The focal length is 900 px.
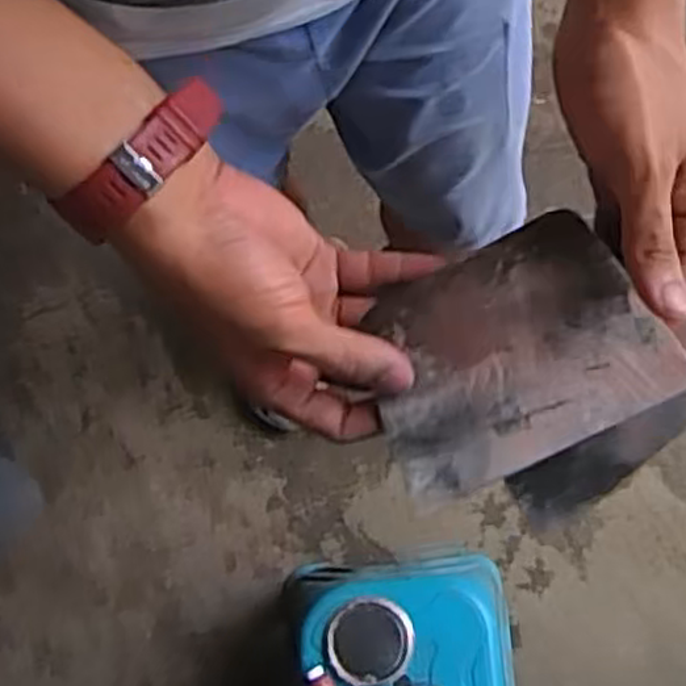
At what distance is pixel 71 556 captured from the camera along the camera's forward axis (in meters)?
1.271

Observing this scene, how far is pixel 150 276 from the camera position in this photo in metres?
1.380

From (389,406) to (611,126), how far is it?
15.8 cm

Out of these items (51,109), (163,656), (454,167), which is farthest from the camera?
(163,656)

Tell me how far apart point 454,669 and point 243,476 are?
0.427 metres

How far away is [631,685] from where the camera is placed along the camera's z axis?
116.8 centimetres

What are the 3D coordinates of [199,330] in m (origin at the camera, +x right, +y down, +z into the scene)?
(-0.211, -0.018, 1.353)

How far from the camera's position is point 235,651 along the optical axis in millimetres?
1210

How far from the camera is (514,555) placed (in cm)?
122.1

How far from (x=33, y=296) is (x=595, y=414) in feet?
3.690

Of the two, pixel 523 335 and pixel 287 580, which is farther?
pixel 287 580

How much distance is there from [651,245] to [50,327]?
1143 millimetres

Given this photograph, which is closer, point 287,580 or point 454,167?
point 454,167

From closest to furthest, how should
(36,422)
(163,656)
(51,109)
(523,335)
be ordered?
(51,109) → (523,335) → (163,656) → (36,422)

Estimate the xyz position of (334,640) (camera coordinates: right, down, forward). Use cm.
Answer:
(-0.9, 33.0, 99.9)

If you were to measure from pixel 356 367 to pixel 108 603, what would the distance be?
97.1 cm

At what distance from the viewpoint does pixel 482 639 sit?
99.8 centimetres

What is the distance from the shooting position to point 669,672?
117.0 cm

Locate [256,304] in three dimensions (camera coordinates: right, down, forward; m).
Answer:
(-0.035, -0.016, 0.377)

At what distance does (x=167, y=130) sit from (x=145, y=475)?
0.977m

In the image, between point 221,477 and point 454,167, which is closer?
point 454,167

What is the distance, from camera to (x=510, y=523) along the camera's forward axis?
1.231 meters

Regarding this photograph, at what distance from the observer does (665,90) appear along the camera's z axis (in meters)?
0.358
